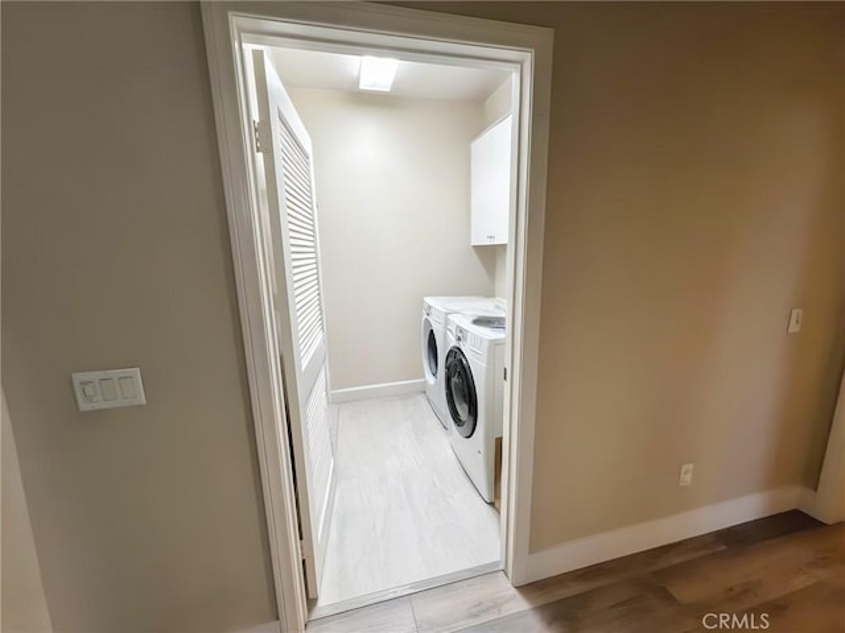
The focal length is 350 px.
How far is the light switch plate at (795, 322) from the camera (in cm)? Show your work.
Opposite edges: (797, 308), (793, 333)
Real span ≈ 11.5 cm
Span in the image = √((797 - 793)² + (333 - 308)²) = 25 px
Depth = focal length × real span / span in the image = 350 × 11.5 / 25 = 161.0 cm
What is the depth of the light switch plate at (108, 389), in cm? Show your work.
Opposite edges: (74, 392), (143, 384)
Real span ≈ 19.3 cm
Span in the image = √((143 - 74)² + (392 - 384)²) = 69 px
Depth = focal length × real span / span in the image = 350 × 19.3 / 69 = 97.9 cm
